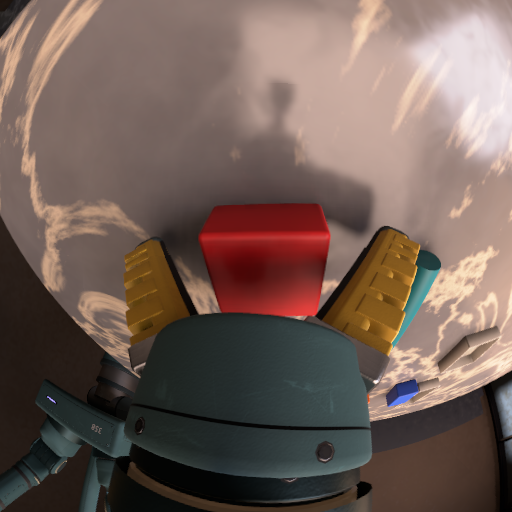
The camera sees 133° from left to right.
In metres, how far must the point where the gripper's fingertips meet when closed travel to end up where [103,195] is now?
0.116

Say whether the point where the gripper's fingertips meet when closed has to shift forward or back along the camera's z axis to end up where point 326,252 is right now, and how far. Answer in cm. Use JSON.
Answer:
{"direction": "back", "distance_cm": 2.2}

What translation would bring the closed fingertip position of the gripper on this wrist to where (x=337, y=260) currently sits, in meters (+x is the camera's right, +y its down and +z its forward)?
(0.047, 0.005, 0.020)

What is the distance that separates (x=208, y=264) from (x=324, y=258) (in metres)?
0.055

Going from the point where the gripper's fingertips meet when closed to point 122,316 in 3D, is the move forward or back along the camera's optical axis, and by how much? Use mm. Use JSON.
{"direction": "forward", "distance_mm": 101}

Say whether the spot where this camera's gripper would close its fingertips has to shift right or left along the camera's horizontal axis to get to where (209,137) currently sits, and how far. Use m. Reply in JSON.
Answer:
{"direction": "left", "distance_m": 0.029}

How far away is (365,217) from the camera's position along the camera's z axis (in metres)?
0.116

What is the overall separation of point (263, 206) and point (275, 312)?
61 mm

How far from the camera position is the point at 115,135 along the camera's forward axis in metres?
0.095

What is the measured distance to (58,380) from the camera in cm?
115.8

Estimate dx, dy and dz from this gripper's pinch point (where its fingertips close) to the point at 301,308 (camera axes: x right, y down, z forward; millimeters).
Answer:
(20, 32, 4)

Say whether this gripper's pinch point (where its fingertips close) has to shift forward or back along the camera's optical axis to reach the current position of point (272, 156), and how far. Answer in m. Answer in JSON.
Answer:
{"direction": "back", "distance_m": 0.017}

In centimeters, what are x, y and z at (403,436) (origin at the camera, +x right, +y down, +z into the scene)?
(101.4, 124.1, 90.9)

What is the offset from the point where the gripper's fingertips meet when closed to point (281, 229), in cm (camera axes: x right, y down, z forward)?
(0.5, -1.0, -2.4)

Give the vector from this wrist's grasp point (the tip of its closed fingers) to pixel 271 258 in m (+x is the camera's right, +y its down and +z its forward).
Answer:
(0.001, 0.003, -0.018)

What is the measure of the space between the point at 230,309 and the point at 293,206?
0.069 m

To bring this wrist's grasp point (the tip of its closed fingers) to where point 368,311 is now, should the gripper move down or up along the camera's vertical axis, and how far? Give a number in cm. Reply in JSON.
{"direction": "down", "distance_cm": 1.9}

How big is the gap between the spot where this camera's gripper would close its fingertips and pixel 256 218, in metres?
0.023

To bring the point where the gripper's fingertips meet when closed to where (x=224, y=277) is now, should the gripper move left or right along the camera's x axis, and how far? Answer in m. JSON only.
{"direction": "left", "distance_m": 0.022}

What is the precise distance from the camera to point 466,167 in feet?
0.271
